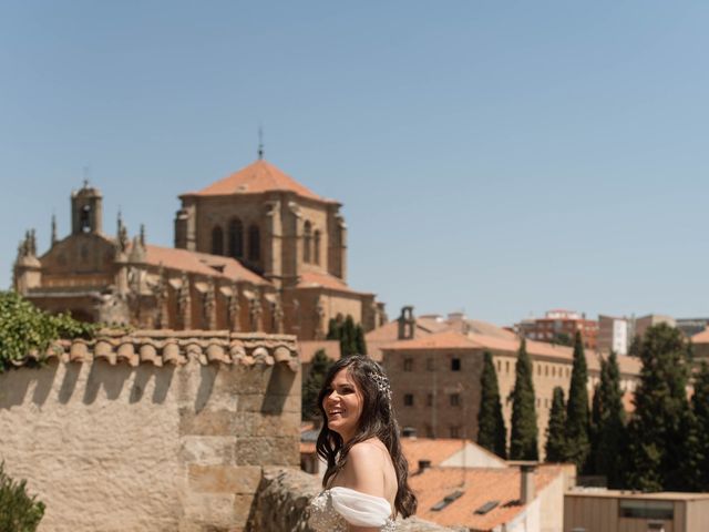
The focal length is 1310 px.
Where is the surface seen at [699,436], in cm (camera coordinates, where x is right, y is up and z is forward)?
(1449, -714, 5519)

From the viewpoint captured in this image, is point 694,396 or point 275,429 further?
point 694,396

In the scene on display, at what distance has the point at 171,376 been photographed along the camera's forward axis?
9.30 m

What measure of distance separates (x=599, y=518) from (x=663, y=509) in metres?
1.81

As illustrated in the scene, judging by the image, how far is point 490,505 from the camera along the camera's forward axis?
33.2 meters

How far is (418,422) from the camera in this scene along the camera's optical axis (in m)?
78.5

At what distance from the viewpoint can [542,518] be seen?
33938 millimetres

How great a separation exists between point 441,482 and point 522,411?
3020 centimetres

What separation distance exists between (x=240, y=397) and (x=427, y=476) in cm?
2932

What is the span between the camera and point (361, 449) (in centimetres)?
344

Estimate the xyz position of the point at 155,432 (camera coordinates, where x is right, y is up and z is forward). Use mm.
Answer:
(-1394, -1169, 9211)

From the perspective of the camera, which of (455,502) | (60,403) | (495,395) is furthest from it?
(495,395)

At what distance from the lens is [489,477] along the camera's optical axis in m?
36.5

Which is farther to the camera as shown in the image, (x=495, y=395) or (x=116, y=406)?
(x=495, y=395)

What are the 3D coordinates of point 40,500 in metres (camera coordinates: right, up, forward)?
(-2.19, -1.63, 9.15)

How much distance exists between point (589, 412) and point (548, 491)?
104 feet

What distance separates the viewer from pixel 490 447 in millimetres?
65812

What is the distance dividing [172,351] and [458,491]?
87.6 feet

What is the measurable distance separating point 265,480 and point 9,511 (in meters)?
1.71

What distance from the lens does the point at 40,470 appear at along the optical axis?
9.20 m

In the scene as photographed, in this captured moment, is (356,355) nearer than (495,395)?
Yes

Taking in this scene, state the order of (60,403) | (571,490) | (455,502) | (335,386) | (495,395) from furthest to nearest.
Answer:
(495,395)
(571,490)
(455,502)
(60,403)
(335,386)

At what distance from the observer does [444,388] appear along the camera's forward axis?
259 feet
